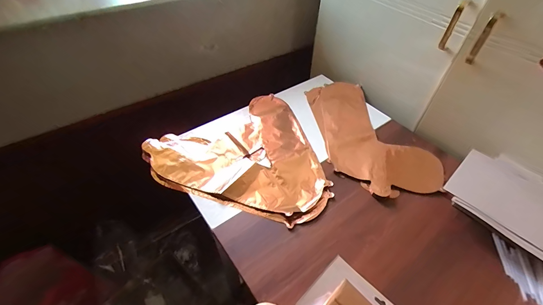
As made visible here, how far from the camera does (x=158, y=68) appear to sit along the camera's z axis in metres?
0.915

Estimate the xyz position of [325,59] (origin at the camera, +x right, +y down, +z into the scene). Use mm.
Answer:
(204, -348, 1001)

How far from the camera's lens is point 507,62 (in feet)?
2.204

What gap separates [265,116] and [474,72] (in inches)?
22.56

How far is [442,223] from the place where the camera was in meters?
0.538

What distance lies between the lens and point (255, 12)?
3.132ft

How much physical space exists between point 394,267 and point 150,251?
0.968 meters

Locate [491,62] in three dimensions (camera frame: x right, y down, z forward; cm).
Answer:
(56.8, -23.2, 68.8)

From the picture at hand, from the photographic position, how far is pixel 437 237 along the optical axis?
1.702ft

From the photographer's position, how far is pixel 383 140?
27.83 inches

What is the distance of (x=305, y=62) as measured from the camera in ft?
3.668

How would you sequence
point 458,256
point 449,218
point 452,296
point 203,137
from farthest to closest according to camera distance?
1. point 203,137
2. point 449,218
3. point 458,256
4. point 452,296

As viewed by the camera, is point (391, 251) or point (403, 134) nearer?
point (391, 251)

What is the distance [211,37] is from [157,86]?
0.924 feet

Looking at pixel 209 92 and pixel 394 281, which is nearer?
pixel 394 281

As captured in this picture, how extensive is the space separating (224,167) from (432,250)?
1.481 ft

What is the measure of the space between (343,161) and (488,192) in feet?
0.930

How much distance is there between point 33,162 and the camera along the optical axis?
67.4 cm

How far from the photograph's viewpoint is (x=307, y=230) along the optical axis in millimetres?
519

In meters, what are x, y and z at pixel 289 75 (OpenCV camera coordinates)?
(0.075, -0.321, 1.116)

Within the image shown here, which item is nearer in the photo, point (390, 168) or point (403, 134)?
point (390, 168)

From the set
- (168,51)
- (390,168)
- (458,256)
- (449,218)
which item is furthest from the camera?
(168,51)

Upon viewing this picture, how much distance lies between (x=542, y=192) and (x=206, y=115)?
941mm
